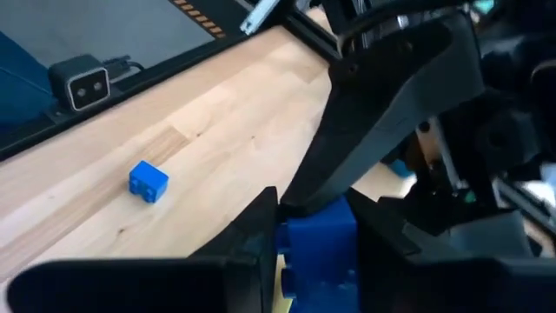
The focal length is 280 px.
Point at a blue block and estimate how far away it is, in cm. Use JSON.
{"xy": [148, 178], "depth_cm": 27.6}
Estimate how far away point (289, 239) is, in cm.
8.1
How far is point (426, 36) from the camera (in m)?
0.097
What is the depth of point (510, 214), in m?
0.107
